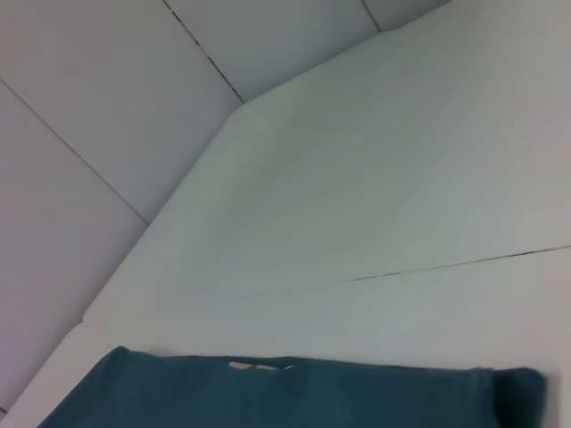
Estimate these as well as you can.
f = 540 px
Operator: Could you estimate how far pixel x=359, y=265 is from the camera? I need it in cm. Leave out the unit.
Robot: 49.8
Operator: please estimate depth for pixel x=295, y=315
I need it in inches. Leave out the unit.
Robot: 19.9
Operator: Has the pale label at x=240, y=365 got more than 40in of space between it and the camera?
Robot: No
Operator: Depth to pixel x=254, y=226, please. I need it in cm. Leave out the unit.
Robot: 70.3
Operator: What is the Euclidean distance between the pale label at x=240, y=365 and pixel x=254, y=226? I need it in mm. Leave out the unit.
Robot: 238
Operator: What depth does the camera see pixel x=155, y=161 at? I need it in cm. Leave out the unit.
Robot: 105.0
